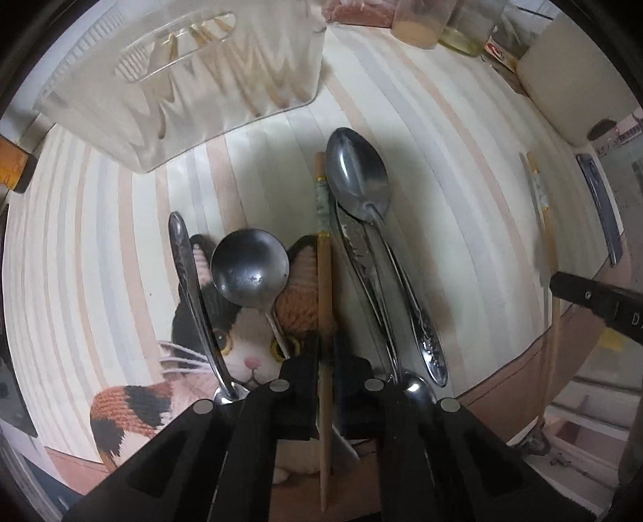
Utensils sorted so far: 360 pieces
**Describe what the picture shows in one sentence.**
A black gripper reaches over several metal utensils and a wooden chopstick on a striped cloth with a cat picture, with a clear plastic container behind them.

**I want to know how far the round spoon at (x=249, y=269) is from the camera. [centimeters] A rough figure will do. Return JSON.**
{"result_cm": 12}

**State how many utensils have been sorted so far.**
360 pieces

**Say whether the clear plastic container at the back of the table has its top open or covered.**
Open at the top

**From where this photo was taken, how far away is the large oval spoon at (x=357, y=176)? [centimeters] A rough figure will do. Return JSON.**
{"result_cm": 13}

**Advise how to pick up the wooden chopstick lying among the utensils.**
Grip it gently around the middle

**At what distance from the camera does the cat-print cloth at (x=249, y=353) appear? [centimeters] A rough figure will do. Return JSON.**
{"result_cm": 13}

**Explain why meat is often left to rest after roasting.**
Resting helps the meat hold on to its juices when it is cut.

